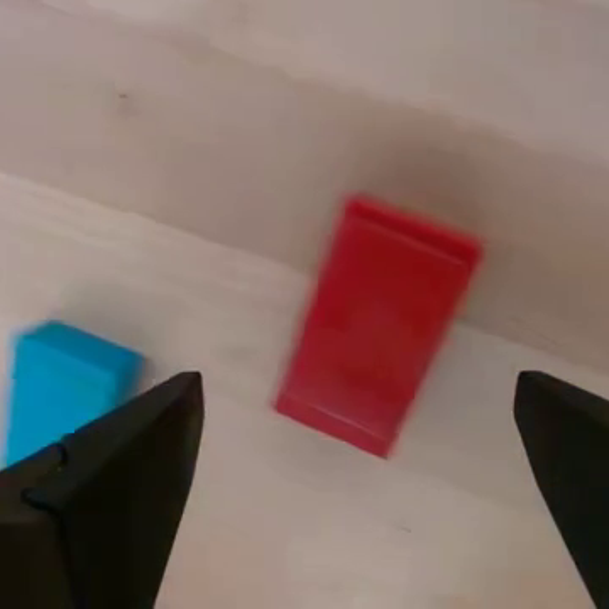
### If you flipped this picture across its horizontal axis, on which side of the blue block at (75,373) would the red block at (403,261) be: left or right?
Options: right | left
right

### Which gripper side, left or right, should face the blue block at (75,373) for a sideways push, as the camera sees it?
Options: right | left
left

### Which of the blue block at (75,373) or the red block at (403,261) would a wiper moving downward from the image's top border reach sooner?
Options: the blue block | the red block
the red block

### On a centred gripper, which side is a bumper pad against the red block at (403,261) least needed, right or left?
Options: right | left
left

